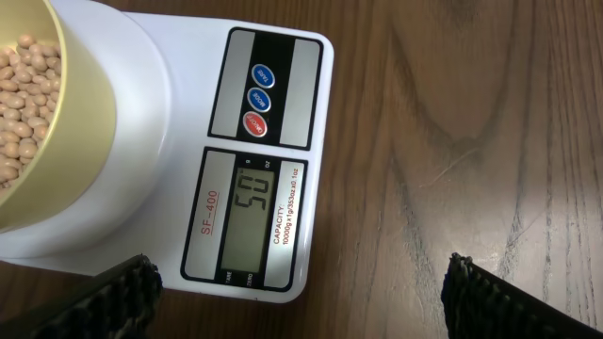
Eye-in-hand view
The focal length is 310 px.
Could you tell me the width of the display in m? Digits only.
0.020
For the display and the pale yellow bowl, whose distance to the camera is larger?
display
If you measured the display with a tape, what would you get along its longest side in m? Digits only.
0.052
